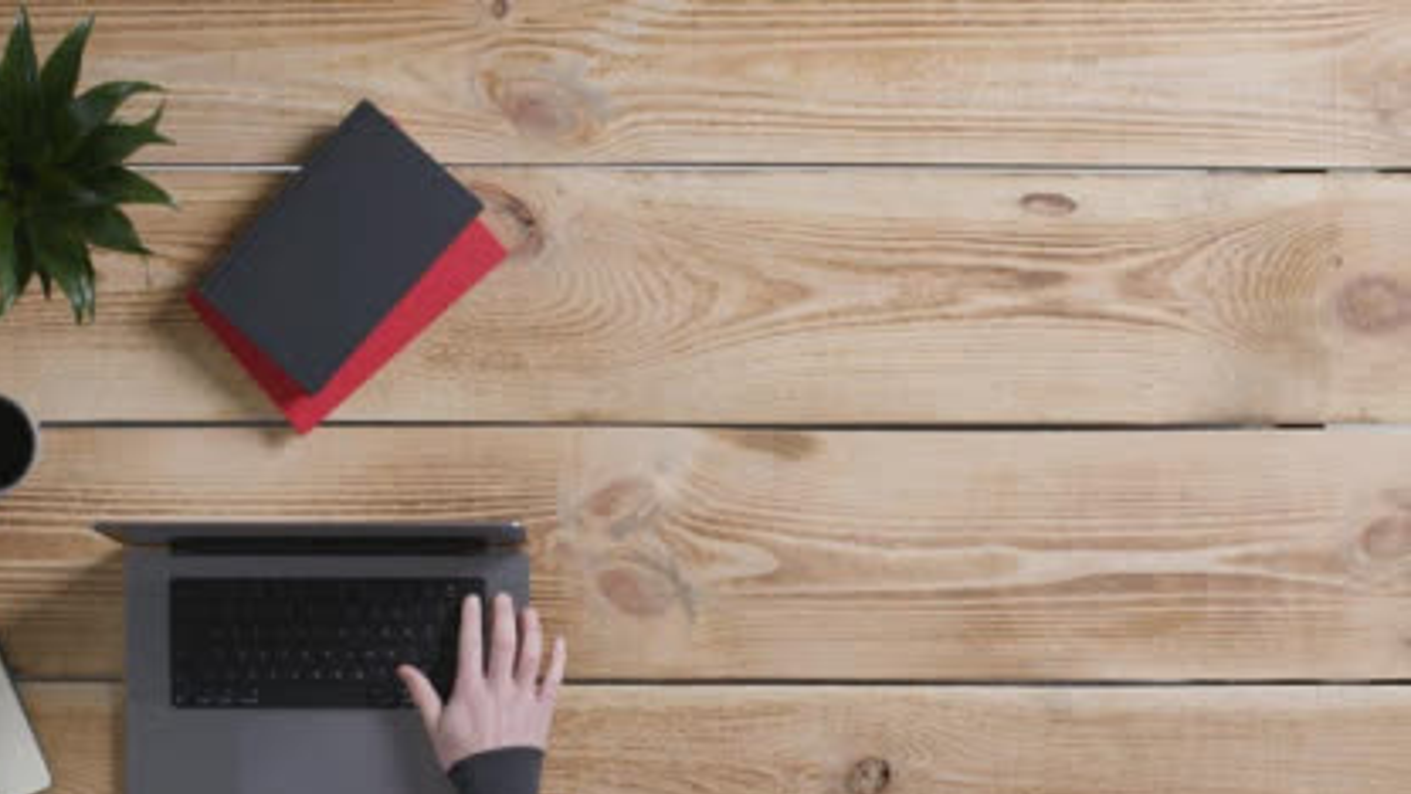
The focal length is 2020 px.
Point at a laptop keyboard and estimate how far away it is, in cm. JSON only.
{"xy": [310, 643], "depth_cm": 175.0}
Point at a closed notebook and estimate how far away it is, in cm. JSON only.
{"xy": [381, 337], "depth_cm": 175.9}
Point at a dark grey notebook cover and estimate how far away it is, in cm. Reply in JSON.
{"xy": [340, 246], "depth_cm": 174.2}
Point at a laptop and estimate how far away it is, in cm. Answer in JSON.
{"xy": [293, 670], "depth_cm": 175.1}
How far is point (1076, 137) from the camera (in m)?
1.786
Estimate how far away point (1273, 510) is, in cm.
179.1
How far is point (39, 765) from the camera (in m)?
1.759
